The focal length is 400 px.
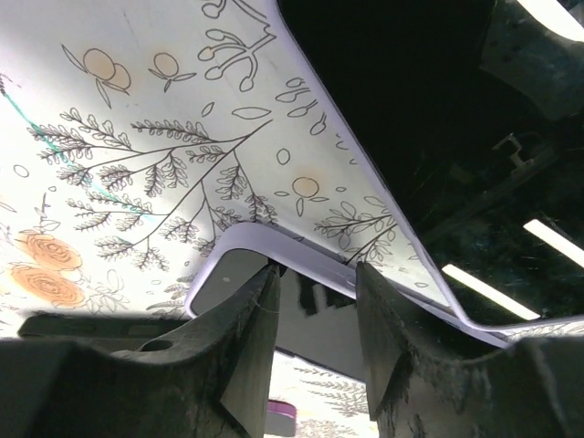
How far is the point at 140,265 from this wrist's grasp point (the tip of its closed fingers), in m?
0.09

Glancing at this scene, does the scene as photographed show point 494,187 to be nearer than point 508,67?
No

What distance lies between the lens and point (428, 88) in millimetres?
87

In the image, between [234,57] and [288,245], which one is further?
[288,245]

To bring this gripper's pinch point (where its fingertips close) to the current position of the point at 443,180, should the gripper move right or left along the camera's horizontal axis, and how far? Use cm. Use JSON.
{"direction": "right", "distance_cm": 3.1}

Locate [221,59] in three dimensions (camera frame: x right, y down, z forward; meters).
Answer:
(-0.018, -0.042, 0.106)

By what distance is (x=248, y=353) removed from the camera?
0.285ft

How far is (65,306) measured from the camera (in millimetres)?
243

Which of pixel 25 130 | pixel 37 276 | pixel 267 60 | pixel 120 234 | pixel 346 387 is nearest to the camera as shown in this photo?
pixel 267 60

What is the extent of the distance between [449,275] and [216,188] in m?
0.09

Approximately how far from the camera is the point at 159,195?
0.495ft

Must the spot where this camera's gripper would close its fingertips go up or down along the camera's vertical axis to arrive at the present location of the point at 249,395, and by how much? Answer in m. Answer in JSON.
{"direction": "down", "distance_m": 0.020}

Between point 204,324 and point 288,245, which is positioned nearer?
point 204,324

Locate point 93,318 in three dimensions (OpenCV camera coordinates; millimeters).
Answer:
(-118, 60, 243)

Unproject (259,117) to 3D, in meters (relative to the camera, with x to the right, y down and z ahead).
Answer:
(-0.009, -0.030, 0.116)

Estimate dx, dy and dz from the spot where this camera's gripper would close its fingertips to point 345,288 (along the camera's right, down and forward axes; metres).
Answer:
(0.011, 0.007, 0.001)

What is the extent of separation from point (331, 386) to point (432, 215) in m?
0.18

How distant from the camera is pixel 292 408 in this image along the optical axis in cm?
29.9

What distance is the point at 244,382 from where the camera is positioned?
83 millimetres

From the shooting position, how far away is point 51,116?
0.436 feet

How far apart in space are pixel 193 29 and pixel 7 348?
0.09m

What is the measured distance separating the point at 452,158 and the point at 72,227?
0.16 m

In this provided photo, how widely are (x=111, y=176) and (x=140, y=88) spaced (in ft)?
0.14

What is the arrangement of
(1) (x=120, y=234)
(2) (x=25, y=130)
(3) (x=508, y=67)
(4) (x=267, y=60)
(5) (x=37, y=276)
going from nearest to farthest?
(3) (x=508, y=67)
(4) (x=267, y=60)
(2) (x=25, y=130)
(1) (x=120, y=234)
(5) (x=37, y=276)

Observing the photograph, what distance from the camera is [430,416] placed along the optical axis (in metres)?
0.06

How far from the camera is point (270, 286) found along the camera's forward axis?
4.84 inches

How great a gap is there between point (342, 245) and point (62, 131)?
105 millimetres
